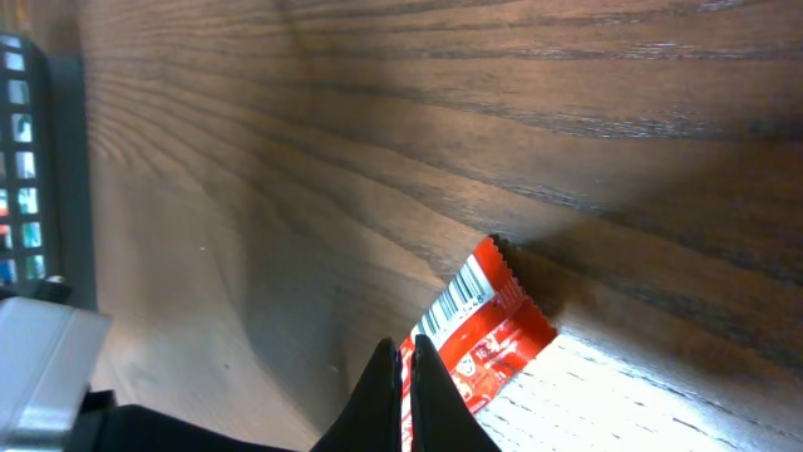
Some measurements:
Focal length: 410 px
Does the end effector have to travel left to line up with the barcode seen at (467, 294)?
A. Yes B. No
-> B
